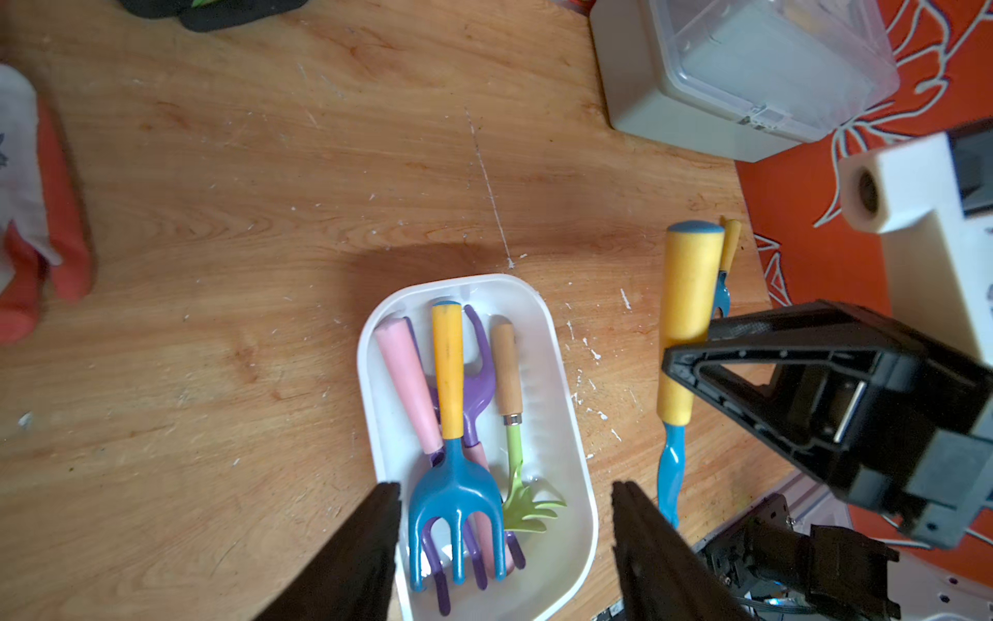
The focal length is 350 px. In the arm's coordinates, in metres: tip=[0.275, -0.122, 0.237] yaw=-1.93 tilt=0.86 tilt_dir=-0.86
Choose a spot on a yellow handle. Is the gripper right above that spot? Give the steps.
Yellow handle: pixel (446, 311)
Going straight down, the gripper lands at: (385, 440)
Offset right in the image ≈ 0.044 m
Offset up in the image ≈ 0.089 m
Image right, in the arm's axes = (cos(yaw), sin(yaw)) = (cos(-1.93), sin(-1.93)) = (-0.352, -0.936)
Image up, in the arm's axes = (-sin(yaw), cos(yaw)) = (0.936, -0.352)
Move = offset right · image right + offset up · image up = 0.044 · (-0.352, -0.936) + 0.089 · (0.936, -0.352) = (0.068, -0.073) m
Target = tip + move = (0.275, -0.122) + (0.068, -0.073) = (0.343, -0.195) m
Length of the move = √(0.068² + (-0.073)²) = 0.100 m
Lined up (within 0.02 m)? 0.100 ≥ 0.02, so no
